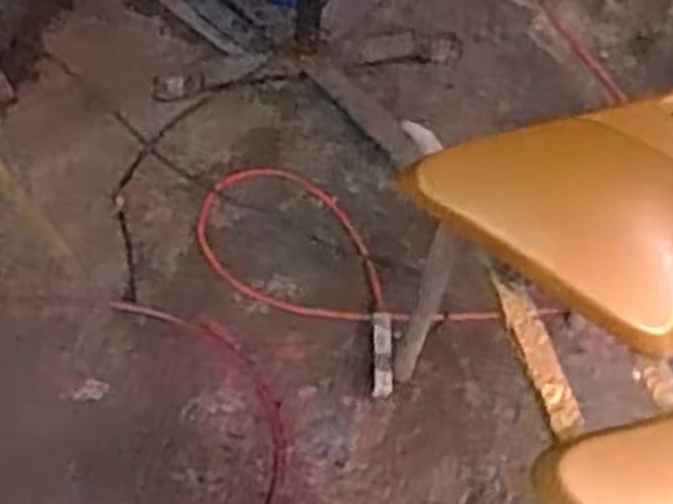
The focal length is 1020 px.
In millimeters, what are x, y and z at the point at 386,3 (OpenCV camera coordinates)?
(80, -400, 1637)

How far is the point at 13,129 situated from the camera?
1.467 meters

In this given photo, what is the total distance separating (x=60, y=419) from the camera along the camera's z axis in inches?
53.77

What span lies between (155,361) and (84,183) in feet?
0.924

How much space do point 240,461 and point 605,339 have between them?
516 millimetres

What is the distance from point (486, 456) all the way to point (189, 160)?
595mm

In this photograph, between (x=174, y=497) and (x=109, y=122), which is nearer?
(x=174, y=497)

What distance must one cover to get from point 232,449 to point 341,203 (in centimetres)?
38.5

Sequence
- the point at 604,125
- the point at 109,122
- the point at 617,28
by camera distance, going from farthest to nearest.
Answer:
the point at 617,28 > the point at 109,122 > the point at 604,125

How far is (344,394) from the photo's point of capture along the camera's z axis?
4.558 feet

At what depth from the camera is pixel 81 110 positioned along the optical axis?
1457 millimetres

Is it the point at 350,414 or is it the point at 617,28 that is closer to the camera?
the point at 350,414

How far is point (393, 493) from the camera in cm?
134.5

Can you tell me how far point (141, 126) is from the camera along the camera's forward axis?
1.488 metres

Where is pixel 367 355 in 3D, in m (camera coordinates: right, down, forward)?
(0.042, 0.140, 1.375)

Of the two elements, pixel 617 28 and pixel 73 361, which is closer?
pixel 73 361

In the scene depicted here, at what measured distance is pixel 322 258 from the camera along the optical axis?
148.0cm

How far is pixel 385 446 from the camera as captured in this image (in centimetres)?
137.5

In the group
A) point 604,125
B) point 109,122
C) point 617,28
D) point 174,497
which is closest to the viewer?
point 604,125

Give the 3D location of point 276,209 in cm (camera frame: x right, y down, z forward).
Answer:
(-8.8, -6.2, 148.1)

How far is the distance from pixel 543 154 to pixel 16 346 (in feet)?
2.666

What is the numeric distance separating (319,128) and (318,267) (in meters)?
0.202

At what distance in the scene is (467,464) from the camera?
1357mm
